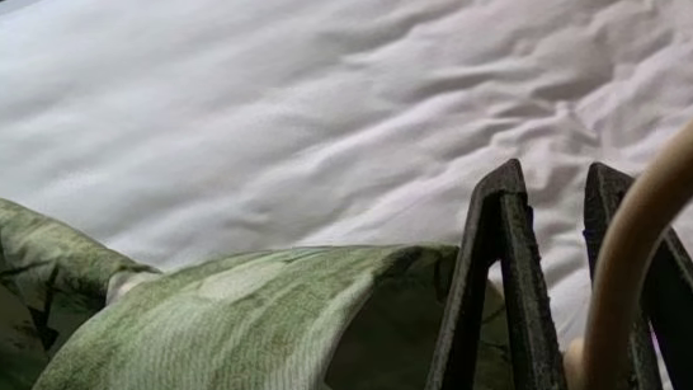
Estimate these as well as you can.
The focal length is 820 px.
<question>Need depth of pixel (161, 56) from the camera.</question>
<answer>Approx. 0.702 m</answer>
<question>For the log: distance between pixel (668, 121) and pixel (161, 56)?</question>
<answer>Approx. 0.418 m</answer>
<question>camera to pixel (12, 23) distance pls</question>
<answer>Approx. 0.731 m</answer>
